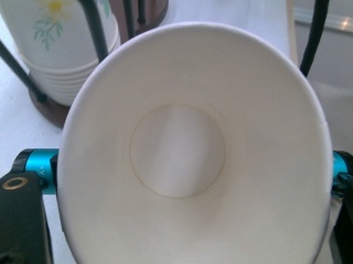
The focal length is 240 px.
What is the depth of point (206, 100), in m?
0.107
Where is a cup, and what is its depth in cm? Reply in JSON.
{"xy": [189, 154], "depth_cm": 12.3}
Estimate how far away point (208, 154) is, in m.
0.122
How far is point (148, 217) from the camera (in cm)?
10.2
